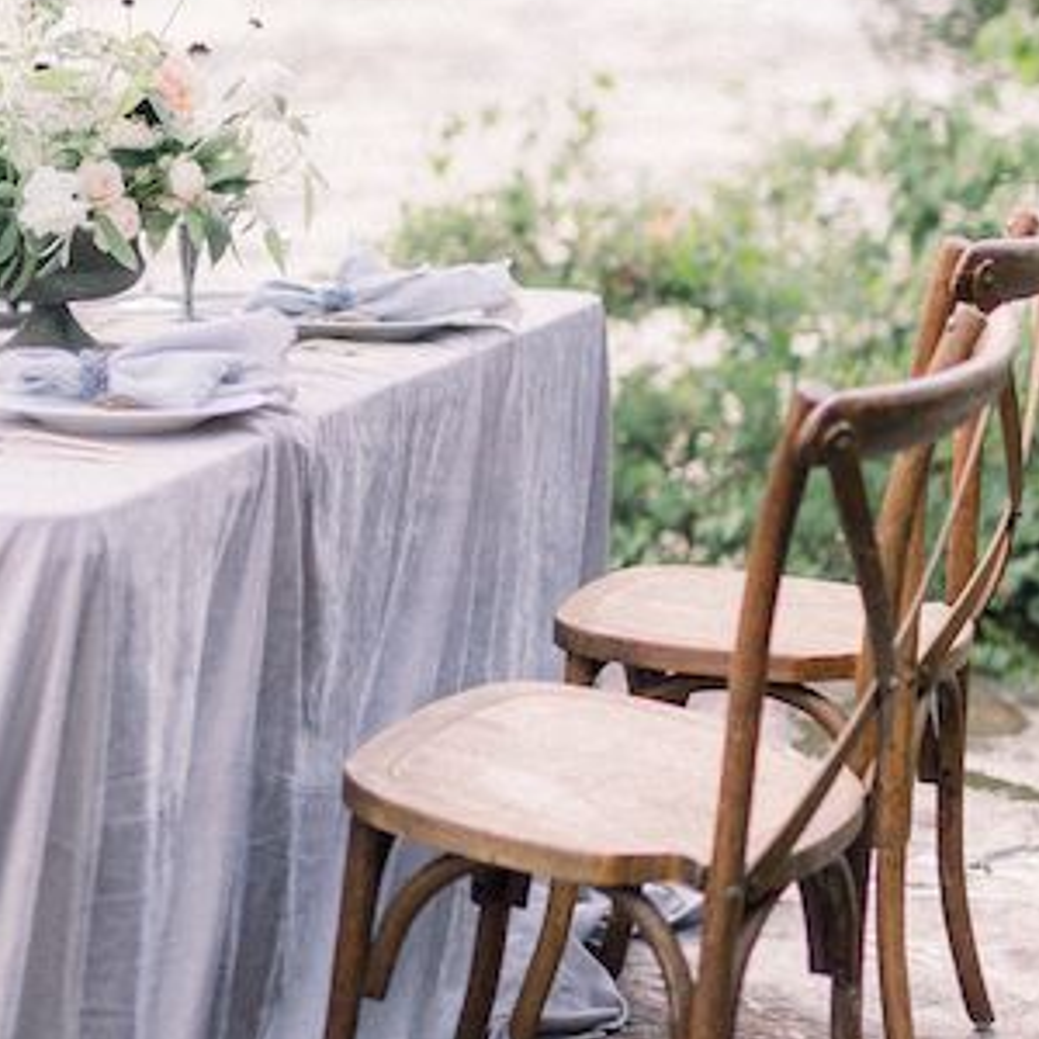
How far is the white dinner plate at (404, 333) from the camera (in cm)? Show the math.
Edges: (298, 331), (510, 327)
Physical span ≈ 22.1 cm
Apparent span = √((510 - 298)² + (331 - 327)²) = 212 px
Focal length ≈ 3590 px
Depth = focal length × physical span / apparent span = 3590 × 22.1 / 212 = 374.2 cm
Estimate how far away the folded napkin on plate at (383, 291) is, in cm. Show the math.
Edges: (254, 296), (517, 294)
Physical span ≈ 28.0 cm
Apparent span = √((517 - 254)² + (296 - 294)²) = 263 px
Depth = focal length × physical span / apparent span = 3590 × 28.0 / 263 = 382.2 cm
